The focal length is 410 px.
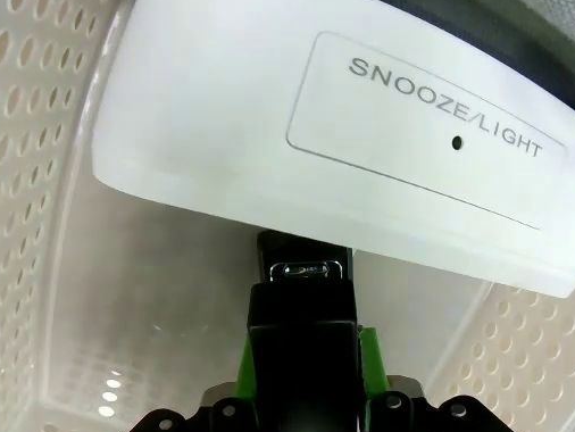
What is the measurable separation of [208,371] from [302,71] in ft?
0.46

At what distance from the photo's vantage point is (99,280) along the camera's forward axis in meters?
0.15

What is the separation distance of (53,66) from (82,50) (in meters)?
0.02

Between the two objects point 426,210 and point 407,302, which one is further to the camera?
point 407,302

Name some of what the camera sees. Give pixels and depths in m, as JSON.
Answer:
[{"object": "grey pouch", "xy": [553, 3], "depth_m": 0.059}, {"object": "black stapler", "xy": [302, 349], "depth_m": 0.106}]

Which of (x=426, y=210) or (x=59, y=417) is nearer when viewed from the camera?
(x=426, y=210)

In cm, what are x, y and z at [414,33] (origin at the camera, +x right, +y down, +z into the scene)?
(2.4, -3.5, 7.0)

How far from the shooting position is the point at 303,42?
6.7 cm

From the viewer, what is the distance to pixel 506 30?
0.242ft

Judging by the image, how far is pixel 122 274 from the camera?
0.491ft

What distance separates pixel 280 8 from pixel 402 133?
0.03m

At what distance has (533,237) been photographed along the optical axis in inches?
3.42

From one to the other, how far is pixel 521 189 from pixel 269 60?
0.06m

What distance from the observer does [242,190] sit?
73 mm

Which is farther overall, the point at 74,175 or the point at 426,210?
the point at 74,175

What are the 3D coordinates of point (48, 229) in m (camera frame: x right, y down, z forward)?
(-0.086, 0.004, 0.132)

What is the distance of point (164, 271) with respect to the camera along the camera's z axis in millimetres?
152

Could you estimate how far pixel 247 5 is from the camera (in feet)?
0.21
